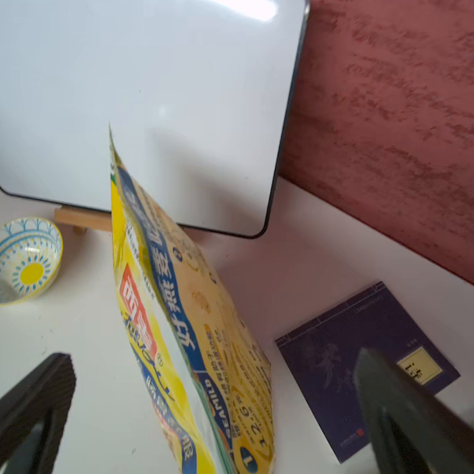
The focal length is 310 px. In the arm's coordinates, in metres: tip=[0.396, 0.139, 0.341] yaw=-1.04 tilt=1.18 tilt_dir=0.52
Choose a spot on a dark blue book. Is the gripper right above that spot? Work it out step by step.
Dark blue book: pixel (368, 321)
Going straight down, the gripper lands at: (208, 418)
Offset right in the picture ≈ 0.219 m
Offset up in the picture ≈ 0.130 m
Picture right, in the arm's axes = (cos(yaw), sin(yaw)) = (cos(-1.04), sin(-1.04)) = (0.506, -0.862)
Picture up, in the arm's axes = (-sin(yaw), cos(yaw)) = (0.862, 0.506)
Move = offset right · picture right + offset up · picture up = 0.219 · (0.506, -0.862) + 0.130 · (0.862, 0.506) = (0.223, -0.123) m
Goal = tip + move = (0.396, 0.139) + (0.223, -0.123) = (0.619, 0.016) m
Length of the move = √(0.223² + (-0.123)²) = 0.255 m
Lined up (within 0.02 m)? 0.255 ≥ 0.02, so no
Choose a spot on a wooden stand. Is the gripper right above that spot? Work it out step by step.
Wooden stand: pixel (85, 219)
Going straight down, the gripper lands at: (208, 418)
Offset right in the picture ≈ -0.184 m
Offset up in the picture ≈ 0.244 m
Picture right, in the arm's axes = (cos(yaw), sin(yaw)) = (cos(-1.04), sin(-1.04)) = (0.506, -0.862)
Picture up, in the arm's axes = (-sin(yaw), cos(yaw)) = (0.862, 0.506)
Move = offset right · picture right + offset up · picture up = -0.184 · (0.506, -0.862) + 0.244 · (0.862, 0.506) = (0.117, 0.282) m
Goal = tip + move = (0.396, 0.139) + (0.117, 0.282) = (0.513, 0.421) m
Length of the move = √(0.117² + 0.282²) = 0.305 m
Lined up (within 0.02 m)? 0.305 ≥ 0.02, so no
